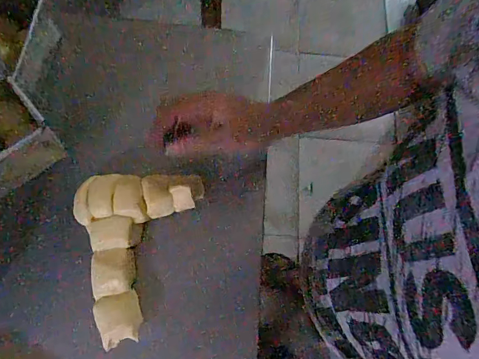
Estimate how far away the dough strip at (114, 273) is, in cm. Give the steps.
Opposite edges: (108, 174), (108, 351)
Real size ~ 19.0 cm
Apparent size = 351 - 174 = 177 px
Focal length ~ 360 px
Depth = focal length * real size / apparent size = 360 * 19.0 / 177 = 38.6 cm
